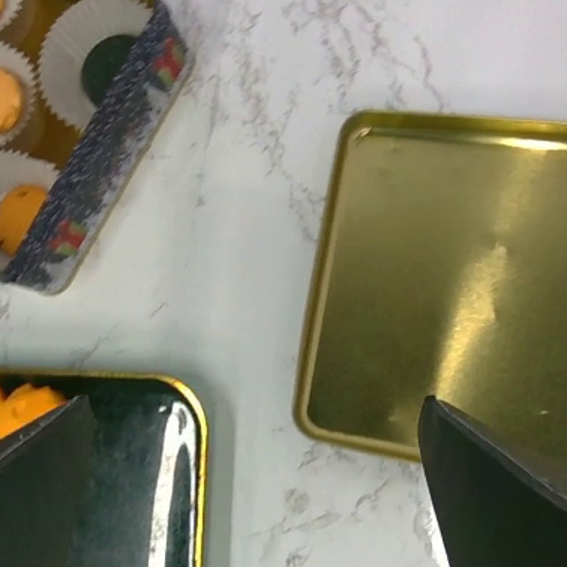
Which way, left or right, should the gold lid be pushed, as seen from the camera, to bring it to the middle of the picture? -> left
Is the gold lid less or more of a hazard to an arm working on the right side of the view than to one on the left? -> more
